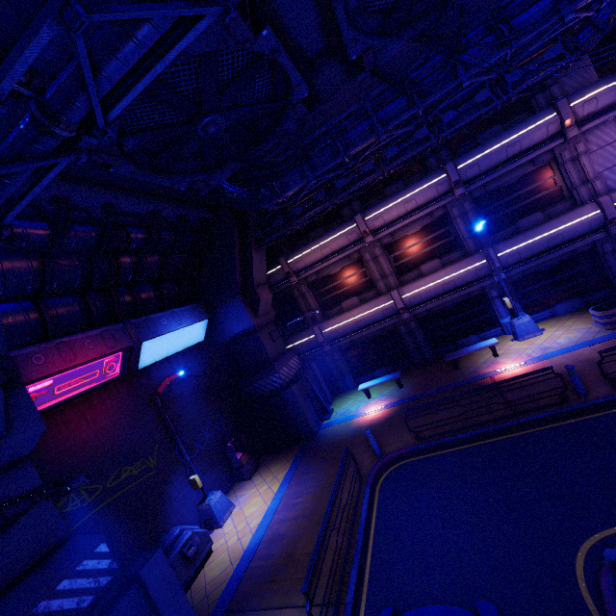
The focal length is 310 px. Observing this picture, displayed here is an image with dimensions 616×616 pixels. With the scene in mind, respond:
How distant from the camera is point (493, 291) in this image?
1608 centimetres

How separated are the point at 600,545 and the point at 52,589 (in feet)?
34.5

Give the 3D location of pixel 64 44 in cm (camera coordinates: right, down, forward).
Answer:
(-250, -270, 316)

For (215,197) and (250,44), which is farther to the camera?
(215,197)

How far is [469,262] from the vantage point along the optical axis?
1564 cm

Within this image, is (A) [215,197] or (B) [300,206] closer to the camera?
(A) [215,197]

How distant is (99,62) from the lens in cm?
307

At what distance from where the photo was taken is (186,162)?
31.8 feet

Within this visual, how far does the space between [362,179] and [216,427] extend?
13.9 m

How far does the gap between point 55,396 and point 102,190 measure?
264 inches

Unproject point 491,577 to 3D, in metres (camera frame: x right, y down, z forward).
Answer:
(3.72, 5.45, 6.24)

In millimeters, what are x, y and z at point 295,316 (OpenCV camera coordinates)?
(-796, 541, 20375)

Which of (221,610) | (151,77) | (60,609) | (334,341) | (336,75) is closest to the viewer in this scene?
(151,77)

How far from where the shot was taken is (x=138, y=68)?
18.3 ft

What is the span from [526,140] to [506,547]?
15.8 meters

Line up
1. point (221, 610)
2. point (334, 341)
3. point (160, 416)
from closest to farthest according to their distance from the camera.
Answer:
1. point (221, 610)
2. point (160, 416)
3. point (334, 341)

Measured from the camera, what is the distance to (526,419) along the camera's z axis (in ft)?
32.0

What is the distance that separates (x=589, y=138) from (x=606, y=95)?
63.6 inches

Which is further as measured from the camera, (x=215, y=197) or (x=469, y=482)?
(x=215, y=197)

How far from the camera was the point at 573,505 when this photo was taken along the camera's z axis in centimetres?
681

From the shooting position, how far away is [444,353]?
58.3ft

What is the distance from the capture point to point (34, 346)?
910cm

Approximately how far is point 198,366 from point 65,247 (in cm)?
828
